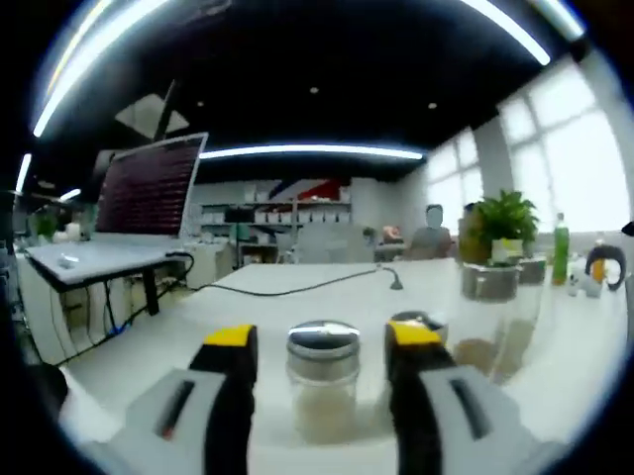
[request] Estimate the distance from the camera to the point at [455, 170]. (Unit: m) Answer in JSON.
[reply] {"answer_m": 3.06}
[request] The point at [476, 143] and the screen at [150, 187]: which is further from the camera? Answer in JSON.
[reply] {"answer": "point at [476, 143]"}
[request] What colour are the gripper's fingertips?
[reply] The gripper's fingertips are yellow.
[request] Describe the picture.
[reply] A gripper reaches toward a lidded jar on a white table in a bright room with a screen, shelves, plants and large windows.
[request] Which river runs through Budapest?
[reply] The Danube.
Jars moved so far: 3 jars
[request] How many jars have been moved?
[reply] 3 jars have been moved so far.
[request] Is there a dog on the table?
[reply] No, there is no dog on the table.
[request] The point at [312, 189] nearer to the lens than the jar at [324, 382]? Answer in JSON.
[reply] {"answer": false}
